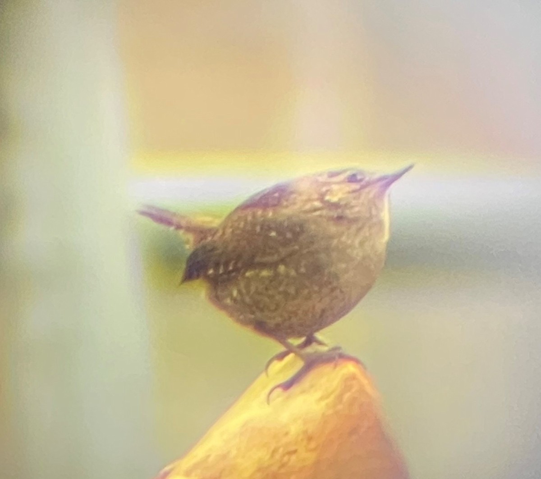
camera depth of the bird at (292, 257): 264 millimetres
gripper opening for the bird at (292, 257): 56 millimetres
